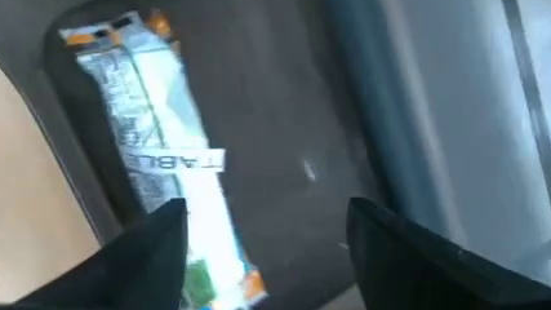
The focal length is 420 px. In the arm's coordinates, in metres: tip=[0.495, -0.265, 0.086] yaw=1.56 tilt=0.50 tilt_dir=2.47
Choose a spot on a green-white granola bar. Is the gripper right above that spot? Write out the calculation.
Green-white granola bar: pixel (205, 216)
Where the gripper would land: (212, 194)
Error right in the picture ≈ -0.002 m
Error up in the picture ≈ -0.008 m
Picture right, in the arm's axes = (cos(yaw), sin(yaw)) = (cos(1.56), sin(1.56)) = (0.011, 1.000)
Picture up, in the arm's axes = (-sin(yaw), cos(yaw)) = (-1.000, 0.011)
Move = error right × picture right + error up × picture up = -0.002 × (0.011, 1.000) + (-0.008) × (-1.000, 0.011) = (0.008, -0.002) m
Goal = tip + move = (0.495, -0.265) + (0.008, -0.002) = (0.503, -0.267) m
Length of the move = √(0.008² + (-0.002)²) = 0.008 m
Lined up (within 0.02 m)? 0.008 < 0.02, so yes
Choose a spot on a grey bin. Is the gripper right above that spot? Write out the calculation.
Grey bin: pixel (327, 102)
Where the gripper would land: (212, 194)
Error right in the picture ≈ 0.070 m
Error up in the picture ≈ 0.042 m
Picture right, in the arm's axes = (cos(yaw), sin(yaw)) = (cos(1.56), sin(1.56)) = (0.011, 1.000)
Picture up, in the arm's axes = (-sin(yaw), cos(yaw)) = (-1.000, 0.011)
Move = error right × picture right + error up × picture up = 0.070 × (0.011, 1.000) + 0.042 × (-1.000, 0.011) = (-0.041, 0.070) m
Goal = tip + move = (0.495, -0.265) + (-0.041, 0.070) = (0.454, -0.195) m
Length of the move = √((-0.041)² + 0.070²) = 0.081 m
Lined up (within 0.02 m)? 0.081 ≥ 0.02, so no
